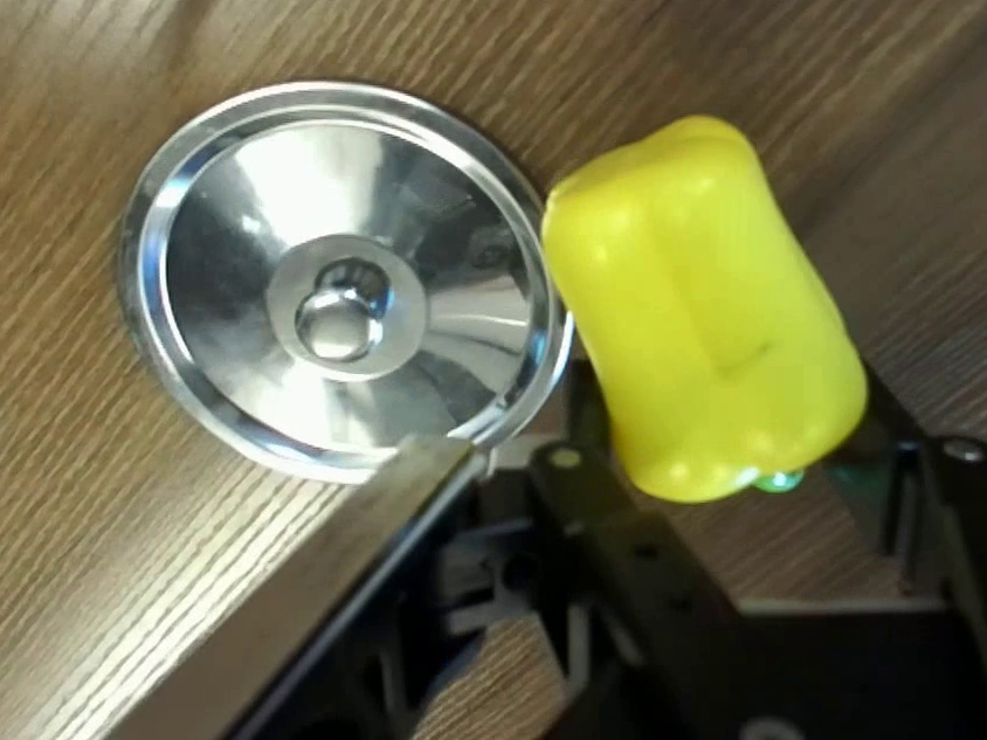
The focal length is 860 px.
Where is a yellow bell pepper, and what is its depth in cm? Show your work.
Position in the image: (702, 306)
Edges: (622, 147), (778, 493)
Span in pixels = sqrt((778 - 622)^2 + (493 - 147)^2) = 380 px
Actual span ≈ 6.7 cm
Depth = focal length * actual span / span in pixels = 860 * 6.7 / 380 = 15.2 cm
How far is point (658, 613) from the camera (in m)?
0.086
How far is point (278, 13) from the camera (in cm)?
16.6
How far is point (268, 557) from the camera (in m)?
0.231
